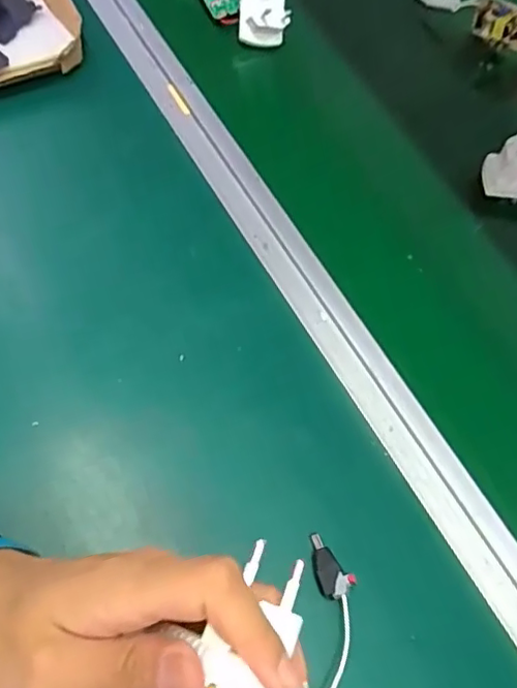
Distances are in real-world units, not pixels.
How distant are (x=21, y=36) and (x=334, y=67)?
271 mm

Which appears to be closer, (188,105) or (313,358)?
(313,358)

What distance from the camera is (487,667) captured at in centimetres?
33.5

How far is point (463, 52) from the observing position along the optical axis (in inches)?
25.74

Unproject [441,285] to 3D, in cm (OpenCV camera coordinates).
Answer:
(16.7, -5.0, 58.2)

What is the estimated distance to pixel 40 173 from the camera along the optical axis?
477mm

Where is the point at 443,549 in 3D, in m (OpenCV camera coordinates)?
(0.116, 0.130, 0.371)

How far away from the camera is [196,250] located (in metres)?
0.465

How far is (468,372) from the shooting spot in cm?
59.8

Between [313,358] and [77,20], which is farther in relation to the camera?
[77,20]

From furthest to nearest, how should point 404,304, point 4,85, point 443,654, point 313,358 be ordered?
point 404,304 > point 4,85 > point 313,358 > point 443,654

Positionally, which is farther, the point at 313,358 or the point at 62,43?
the point at 62,43

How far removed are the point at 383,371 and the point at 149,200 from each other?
22.1cm

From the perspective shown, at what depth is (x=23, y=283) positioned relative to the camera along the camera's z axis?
0.436 meters

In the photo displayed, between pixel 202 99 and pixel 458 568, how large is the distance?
42.2 cm

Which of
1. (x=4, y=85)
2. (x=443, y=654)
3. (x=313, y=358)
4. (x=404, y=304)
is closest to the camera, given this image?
(x=443, y=654)

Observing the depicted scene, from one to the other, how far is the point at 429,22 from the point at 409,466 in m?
0.477

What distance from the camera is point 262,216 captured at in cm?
47.7

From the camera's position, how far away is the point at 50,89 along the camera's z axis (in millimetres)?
516

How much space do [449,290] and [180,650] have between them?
0.476m

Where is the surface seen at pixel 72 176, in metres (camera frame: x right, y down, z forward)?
(-0.146, -0.128, 0.479)

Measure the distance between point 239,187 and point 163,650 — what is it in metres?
0.385

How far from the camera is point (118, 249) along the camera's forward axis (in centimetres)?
45.8
